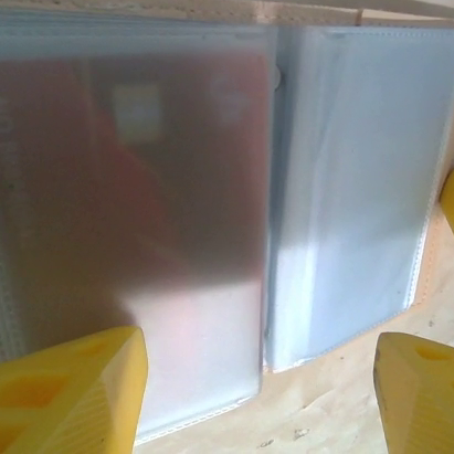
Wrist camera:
From the viewpoint of the camera, is the card holder seen at (354, 178) to the right or left of the red credit card seen at (123, 178)?
right
in terms of distance from the camera, is the red credit card seen at (123, 178) farther or closer than the card holder seen at (354, 178)?
closer
